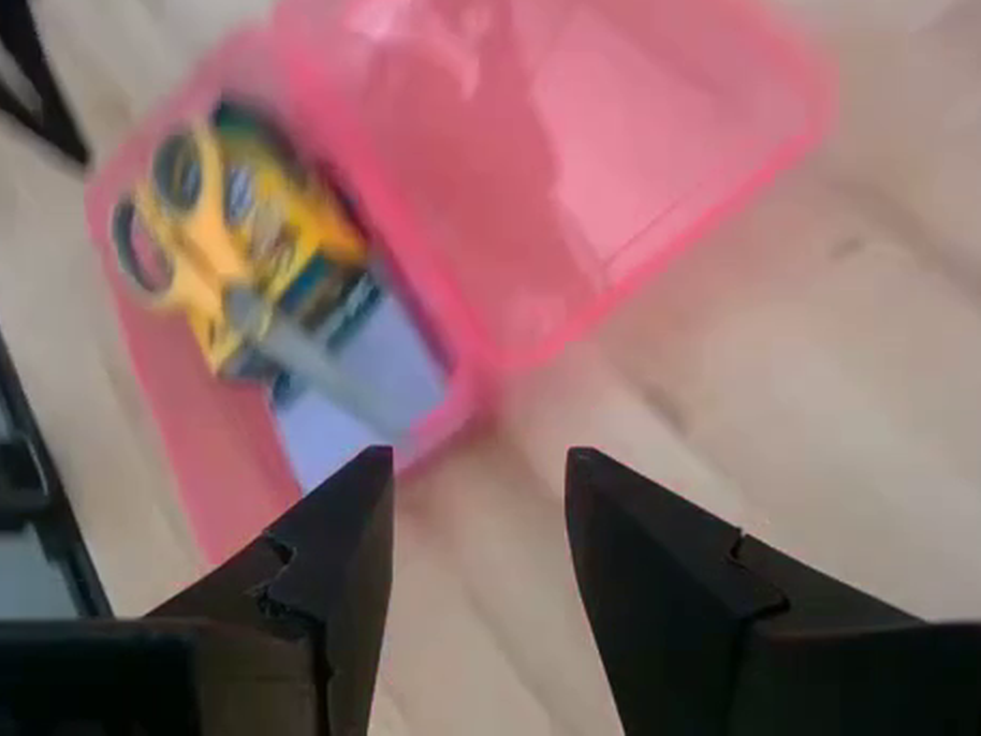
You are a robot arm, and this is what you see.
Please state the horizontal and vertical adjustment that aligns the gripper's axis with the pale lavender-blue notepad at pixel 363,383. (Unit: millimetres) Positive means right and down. [-34, 49]
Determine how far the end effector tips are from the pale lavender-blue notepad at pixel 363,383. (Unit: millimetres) 165
